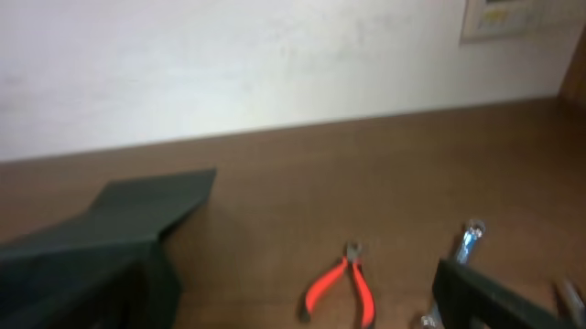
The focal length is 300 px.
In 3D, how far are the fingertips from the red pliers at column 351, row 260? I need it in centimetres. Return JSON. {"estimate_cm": 26.1}
